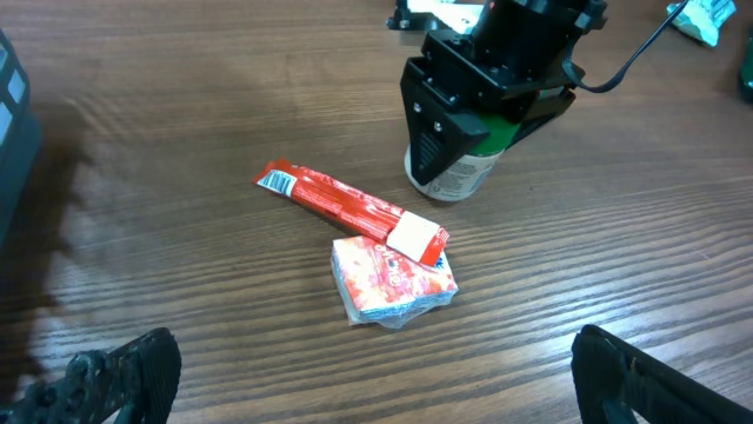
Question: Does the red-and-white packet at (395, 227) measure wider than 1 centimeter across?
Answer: Yes

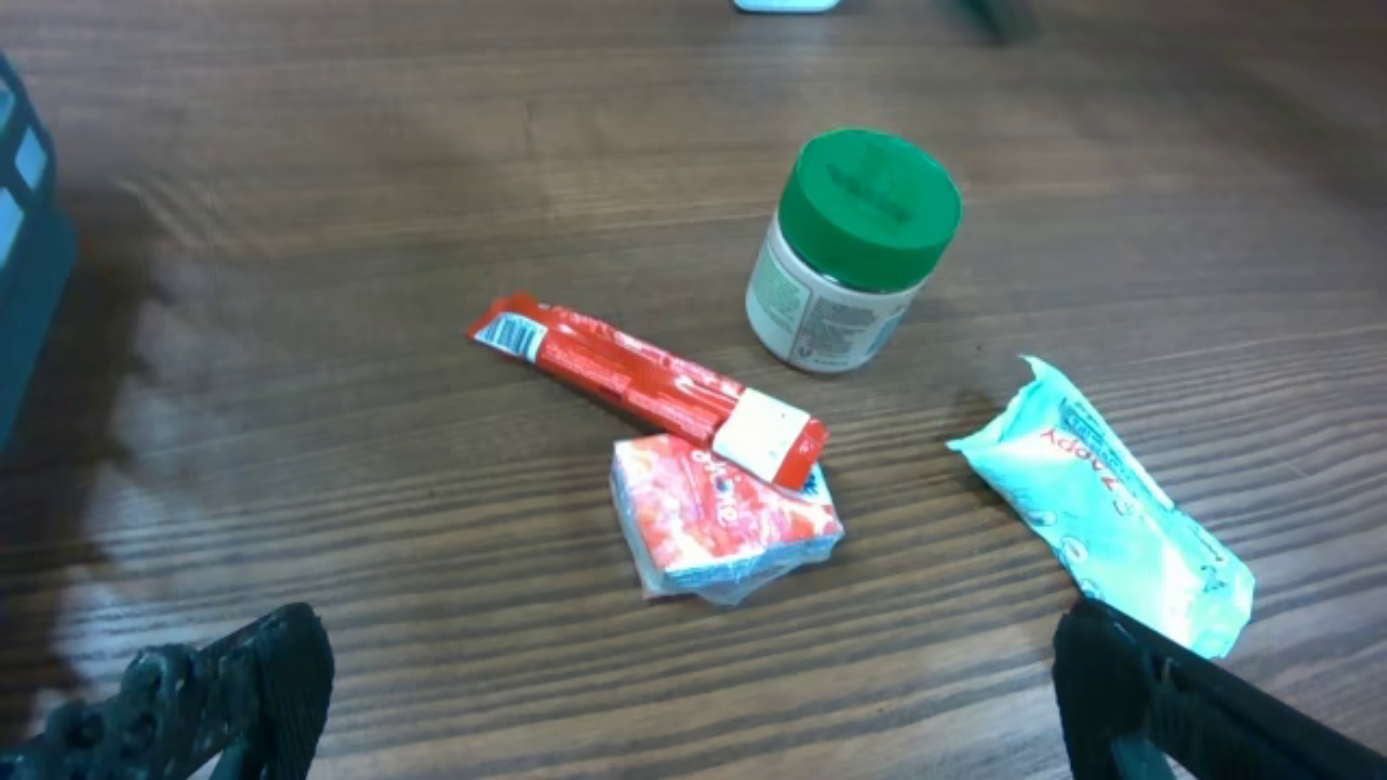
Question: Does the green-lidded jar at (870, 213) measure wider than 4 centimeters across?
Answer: Yes

